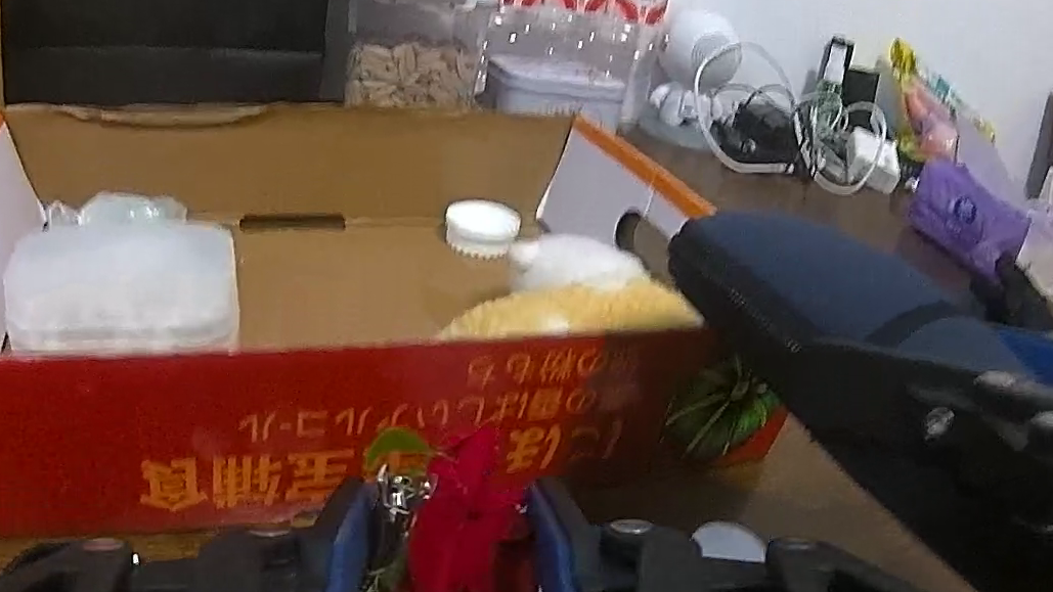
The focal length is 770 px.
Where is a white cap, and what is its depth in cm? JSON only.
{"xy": [477, 227], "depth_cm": 40.9}
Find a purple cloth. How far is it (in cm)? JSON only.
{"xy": [955, 213], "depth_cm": 55.1}
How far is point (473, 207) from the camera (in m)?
0.43
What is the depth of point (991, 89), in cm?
84.3
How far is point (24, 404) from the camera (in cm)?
17.5
